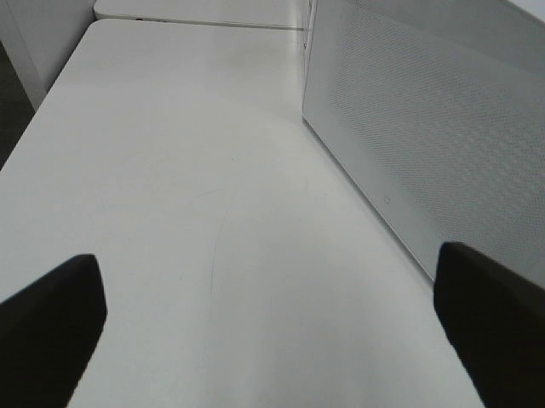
### How far away from the viewer does the surface at 177,355 sit?
~0.341 m.

### Which of the surface at 88,37 and the white perforated panel at 426,144 is the camera farther from?
The surface at 88,37.

### how far is the surface at 88,37 from the white perforated panel at 426,144 in real life
~0.543 m.

### So how far is the surface at 352,366 from the surface at 21,208?
~0.354 m.

### Give the 3D distance separating the surface at 335,181 and the surface at 177,355.
~0.246 m.

